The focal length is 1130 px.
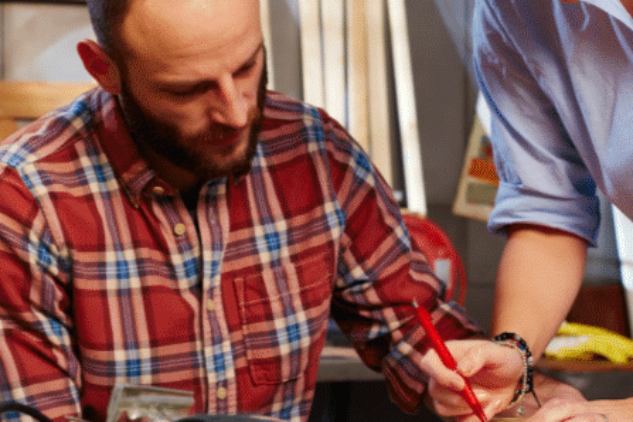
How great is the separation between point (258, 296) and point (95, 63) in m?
0.45

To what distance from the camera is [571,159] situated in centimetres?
180

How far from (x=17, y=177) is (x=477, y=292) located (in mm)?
2932

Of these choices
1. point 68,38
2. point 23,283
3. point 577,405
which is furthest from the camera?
point 68,38

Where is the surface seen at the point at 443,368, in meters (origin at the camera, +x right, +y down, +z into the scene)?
(0.18, 0.22, 1.60)

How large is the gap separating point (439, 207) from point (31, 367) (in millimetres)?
2933

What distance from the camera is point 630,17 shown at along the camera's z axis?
1565 millimetres

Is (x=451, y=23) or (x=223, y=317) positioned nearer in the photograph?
(x=223, y=317)

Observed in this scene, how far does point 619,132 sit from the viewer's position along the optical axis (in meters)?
1.61

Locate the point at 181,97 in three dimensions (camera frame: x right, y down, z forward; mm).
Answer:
(-197, -167, 1645)

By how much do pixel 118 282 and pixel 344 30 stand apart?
2716 mm

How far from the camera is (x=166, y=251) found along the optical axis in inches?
68.3

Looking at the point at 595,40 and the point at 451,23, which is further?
the point at 451,23

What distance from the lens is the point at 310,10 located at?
423 cm

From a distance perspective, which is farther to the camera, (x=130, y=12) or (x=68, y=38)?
(x=68, y=38)

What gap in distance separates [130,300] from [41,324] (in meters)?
0.15

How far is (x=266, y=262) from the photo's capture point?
5.91ft

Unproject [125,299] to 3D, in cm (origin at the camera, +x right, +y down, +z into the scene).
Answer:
(-29, 13, 169)

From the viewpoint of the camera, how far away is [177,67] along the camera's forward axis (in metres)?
1.62

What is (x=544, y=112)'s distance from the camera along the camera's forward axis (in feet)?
5.85

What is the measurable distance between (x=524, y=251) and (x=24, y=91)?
263cm

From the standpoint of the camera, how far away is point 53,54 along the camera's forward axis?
407 centimetres

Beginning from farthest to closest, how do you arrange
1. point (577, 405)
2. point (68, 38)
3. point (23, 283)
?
point (68, 38)
point (23, 283)
point (577, 405)
